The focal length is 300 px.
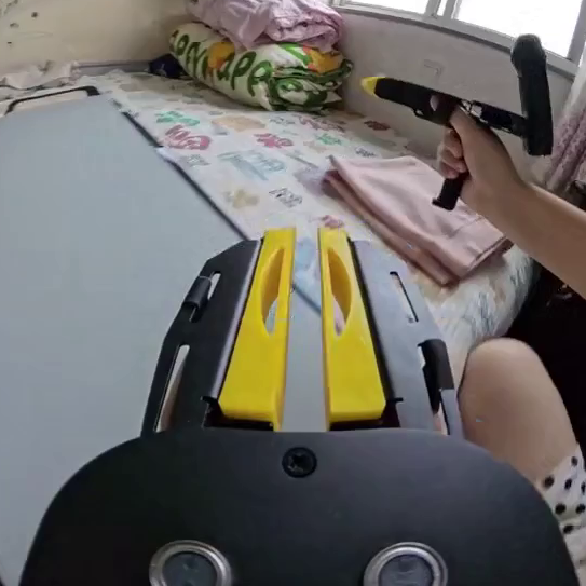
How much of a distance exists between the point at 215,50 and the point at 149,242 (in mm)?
1459

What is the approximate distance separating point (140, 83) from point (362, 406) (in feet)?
6.390

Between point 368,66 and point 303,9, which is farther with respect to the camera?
point 368,66

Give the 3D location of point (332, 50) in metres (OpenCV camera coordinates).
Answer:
(0.222, -1.358, 1.332)

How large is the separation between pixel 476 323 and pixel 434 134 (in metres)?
1.222

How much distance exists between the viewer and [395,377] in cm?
7.3

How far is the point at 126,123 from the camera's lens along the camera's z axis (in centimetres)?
81.7

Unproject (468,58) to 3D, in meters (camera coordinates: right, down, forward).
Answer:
(0.864, -1.083, 1.002)

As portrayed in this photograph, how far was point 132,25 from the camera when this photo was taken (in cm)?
141.1

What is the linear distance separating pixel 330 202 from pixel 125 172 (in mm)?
499

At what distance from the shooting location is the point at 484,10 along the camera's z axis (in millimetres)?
946

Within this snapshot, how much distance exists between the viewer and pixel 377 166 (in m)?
0.781

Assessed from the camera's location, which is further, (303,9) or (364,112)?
(364,112)

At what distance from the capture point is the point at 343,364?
76 mm

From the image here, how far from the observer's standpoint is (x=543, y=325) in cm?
62.4

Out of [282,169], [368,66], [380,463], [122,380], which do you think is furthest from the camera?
[368,66]

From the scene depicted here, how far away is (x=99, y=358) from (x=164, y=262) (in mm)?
179

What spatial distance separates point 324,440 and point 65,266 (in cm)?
49.3

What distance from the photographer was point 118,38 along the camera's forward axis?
1.416 meters

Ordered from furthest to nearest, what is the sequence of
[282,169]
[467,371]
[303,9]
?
[303,9]
[282,169]
[467,371]

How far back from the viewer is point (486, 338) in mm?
534

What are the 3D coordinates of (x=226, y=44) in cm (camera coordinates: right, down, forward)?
(-37.9, -128.3, 121.6)

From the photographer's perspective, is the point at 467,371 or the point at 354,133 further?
the point at 354,133
